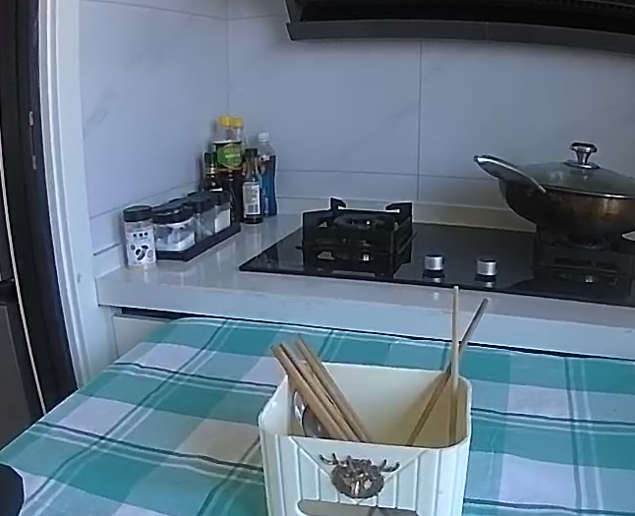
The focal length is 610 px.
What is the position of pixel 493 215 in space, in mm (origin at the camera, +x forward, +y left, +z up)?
(1348, -402, 103)

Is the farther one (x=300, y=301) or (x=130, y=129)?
(x=130, y=129)

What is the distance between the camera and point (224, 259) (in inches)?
44.05

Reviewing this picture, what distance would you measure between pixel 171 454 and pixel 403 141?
97.6 centimetres

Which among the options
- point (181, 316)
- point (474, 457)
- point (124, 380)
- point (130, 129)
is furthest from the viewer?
point (130, 129)

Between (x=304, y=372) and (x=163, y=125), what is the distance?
852mm

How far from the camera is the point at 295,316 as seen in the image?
924mm

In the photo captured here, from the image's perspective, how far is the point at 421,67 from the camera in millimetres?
1325

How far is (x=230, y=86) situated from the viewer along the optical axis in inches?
58.06

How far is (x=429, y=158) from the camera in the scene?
54.15 inches

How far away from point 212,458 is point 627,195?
767 mm

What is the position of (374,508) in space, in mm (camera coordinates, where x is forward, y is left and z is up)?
(426, -41, -188)

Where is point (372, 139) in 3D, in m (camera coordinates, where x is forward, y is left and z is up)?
(1.403, -0.124, 0.282)

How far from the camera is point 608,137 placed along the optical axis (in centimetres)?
122.5

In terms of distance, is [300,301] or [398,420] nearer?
[398,420]

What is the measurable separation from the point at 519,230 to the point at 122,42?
3.021ft

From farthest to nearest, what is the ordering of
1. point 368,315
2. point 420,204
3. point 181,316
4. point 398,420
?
point 420,204 → point 181,316 → point 368,315 → point 398,420

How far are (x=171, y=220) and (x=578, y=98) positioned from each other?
900 millimetres

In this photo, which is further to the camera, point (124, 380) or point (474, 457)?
point (124, 380)

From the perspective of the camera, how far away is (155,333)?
0.940 meters

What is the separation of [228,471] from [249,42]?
1.139m

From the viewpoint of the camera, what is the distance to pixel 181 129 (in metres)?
1.285

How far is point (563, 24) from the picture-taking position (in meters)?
1.117
